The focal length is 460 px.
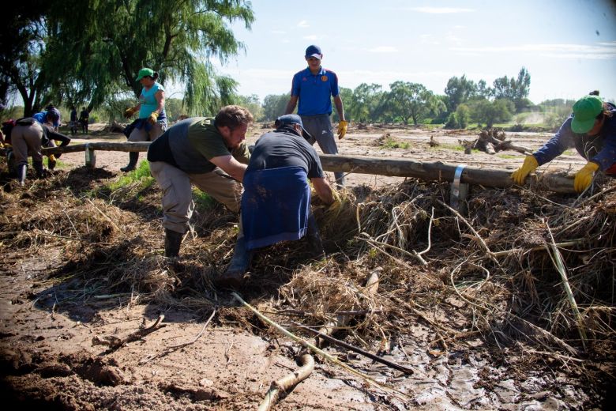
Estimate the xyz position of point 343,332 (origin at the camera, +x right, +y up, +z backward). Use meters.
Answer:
(0.25, -0.89, -3.20)

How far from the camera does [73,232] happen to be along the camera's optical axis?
17.8 ft

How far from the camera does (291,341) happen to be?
3070 millimetres

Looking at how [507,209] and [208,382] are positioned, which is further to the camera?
[507,209]

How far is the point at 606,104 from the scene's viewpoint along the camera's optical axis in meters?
4.19

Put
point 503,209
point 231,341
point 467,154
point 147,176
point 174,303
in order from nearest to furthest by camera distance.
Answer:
point 231,341
point 174,303
point 503,209
point 147,176
point 467,154

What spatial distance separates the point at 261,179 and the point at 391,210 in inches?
61.3

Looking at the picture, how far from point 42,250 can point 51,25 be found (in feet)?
37.9

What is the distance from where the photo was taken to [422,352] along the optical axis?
2.97 meters

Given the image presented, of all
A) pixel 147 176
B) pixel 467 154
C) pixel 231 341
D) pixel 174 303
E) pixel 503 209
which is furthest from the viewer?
pixel 467 154

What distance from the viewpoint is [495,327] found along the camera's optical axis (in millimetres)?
3146

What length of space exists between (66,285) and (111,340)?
1459mm

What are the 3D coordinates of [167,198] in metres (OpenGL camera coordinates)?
(-1.36, 0.06, -4.41)

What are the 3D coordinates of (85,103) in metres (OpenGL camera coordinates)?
(-10.53, 4.80, -21.62)

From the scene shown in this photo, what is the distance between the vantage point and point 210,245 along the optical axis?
484 centimetres

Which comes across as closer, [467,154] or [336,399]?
[336,399]

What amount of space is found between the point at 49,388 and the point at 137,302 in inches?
44.0

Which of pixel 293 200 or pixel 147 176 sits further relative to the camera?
pixel 147 176

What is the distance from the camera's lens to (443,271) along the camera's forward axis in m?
3.82

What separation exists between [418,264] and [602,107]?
214 centimetres

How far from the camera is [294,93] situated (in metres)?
6.27

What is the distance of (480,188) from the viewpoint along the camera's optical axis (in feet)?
15.3

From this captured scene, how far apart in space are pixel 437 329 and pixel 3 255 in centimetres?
454
